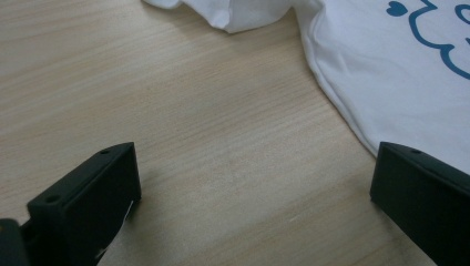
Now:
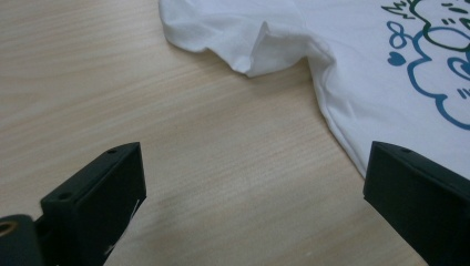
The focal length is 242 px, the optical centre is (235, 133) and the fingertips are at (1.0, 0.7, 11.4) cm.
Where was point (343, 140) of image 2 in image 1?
[333, 96]
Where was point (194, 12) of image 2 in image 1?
out of view
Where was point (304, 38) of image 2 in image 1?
out of view
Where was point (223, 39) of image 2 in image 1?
out of view
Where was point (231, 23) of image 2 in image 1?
out of view
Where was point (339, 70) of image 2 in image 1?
[330, 20]
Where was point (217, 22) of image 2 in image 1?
out of view
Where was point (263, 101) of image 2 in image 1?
[245, 58]
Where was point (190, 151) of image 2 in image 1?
[162, 113]
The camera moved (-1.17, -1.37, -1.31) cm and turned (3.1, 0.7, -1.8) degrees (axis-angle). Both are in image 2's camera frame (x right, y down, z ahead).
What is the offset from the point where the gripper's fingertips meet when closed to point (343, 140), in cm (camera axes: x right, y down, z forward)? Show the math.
Match in image 1: (333, 96)
Lens distortion: small
With the camera's turn undone = (333, 96) rotated by (-3.1, -0.7, 1.8) degrees = (330, 112)
Shift in y = 112 − 140 = -28 px
Pixels from centre = 112 − 133 = -21 px
Depth = (focal length × move down − pixels from centre × move ahead) / shift = (242 × (-1.37) − (-21) × (-1.31)) / (-28) = (-331.54 − 27.51) / (-28) = -359.05 / (-28) = 12.8 cm
Right of the camera = (x − centre x) × depth / focal length = (343 − 235) × 12.8 / 242 = 5.7 cm
Down from the camera = (y − centre y) × depth / focal length = (140 − 133) × 12.8 / 242 = 0.4 cm
From the fingertips = (right, down, depth) − fingertips = (5.7, 0.4, 12.8) − (1.0, 0.7, 11.4) = (4.7, -0.3, 1.4) cm
Between the fingers? no
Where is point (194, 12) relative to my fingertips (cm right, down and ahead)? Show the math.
Match in image 1: out of view, so can't triangulate
Depth ≈ 17.5 cm
Right of the camera = (x − centre x) × depth / focal length = (194 − 235) × 17.5 / 242 = -3.0 cm
Down from the camera = (y − centre y) × depth / focal length = (12 − 133) × 17.5 / 242 = -8.8 cm
From the fingertips = (right, down, depth) − fingertips = (-3.0, -8.8, 17.5) − (1.0, 0.7, 11.4) = (-4.0, -9.5, 6.1) cm
Between the fingers? no
